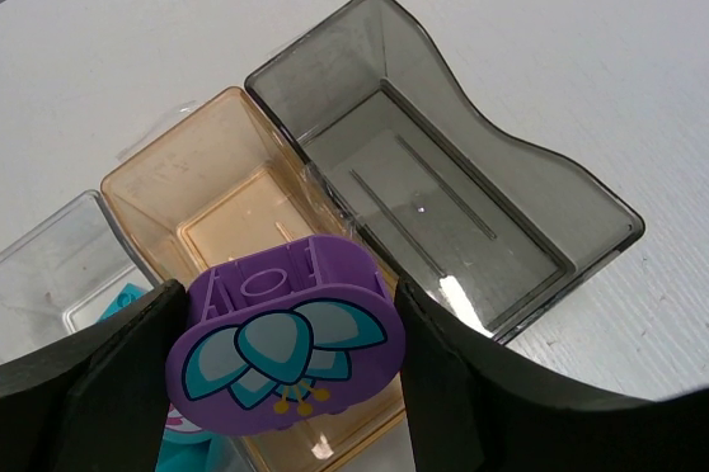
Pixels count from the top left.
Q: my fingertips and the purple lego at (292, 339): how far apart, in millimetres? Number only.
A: 35
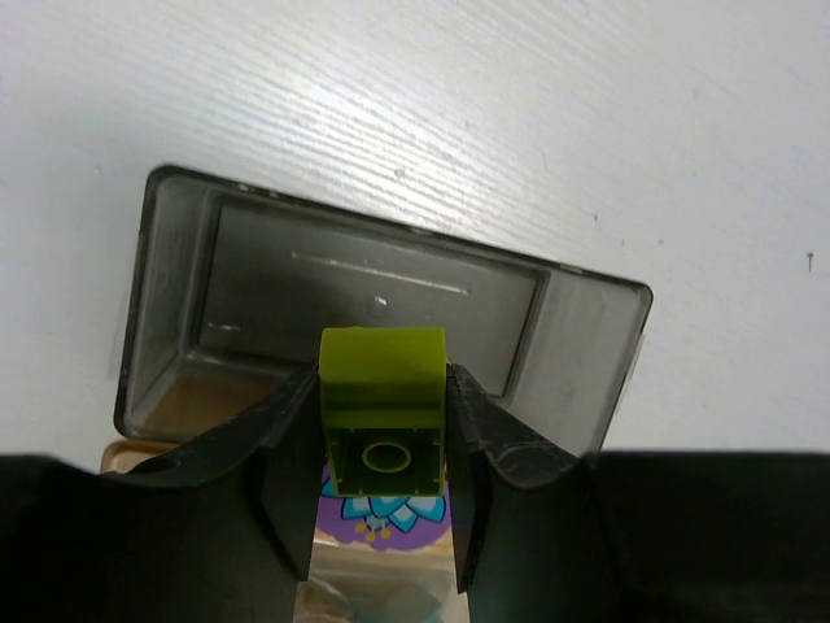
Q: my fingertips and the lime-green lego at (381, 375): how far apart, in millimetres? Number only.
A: 24
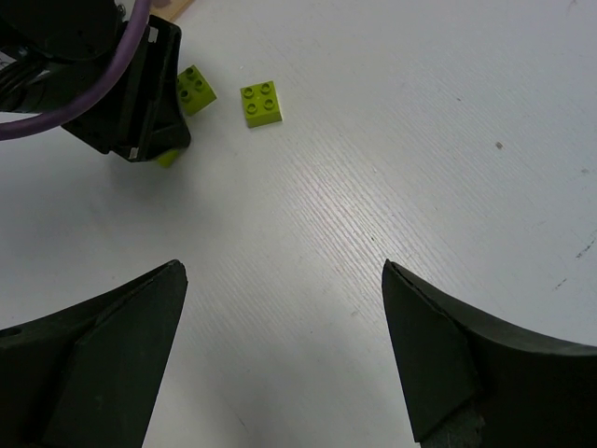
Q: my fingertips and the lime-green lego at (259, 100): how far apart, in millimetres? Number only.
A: 228
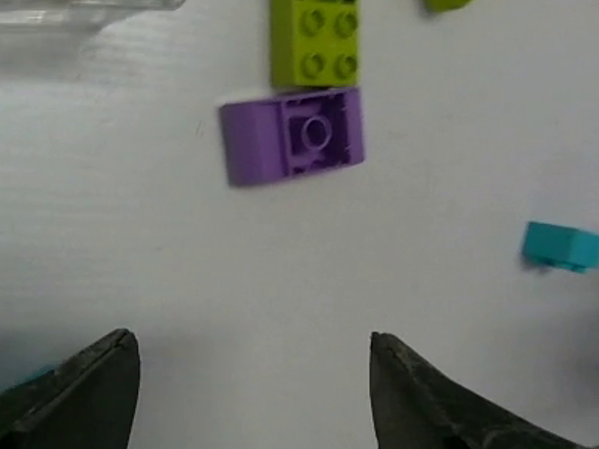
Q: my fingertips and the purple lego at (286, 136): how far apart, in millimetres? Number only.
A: 110
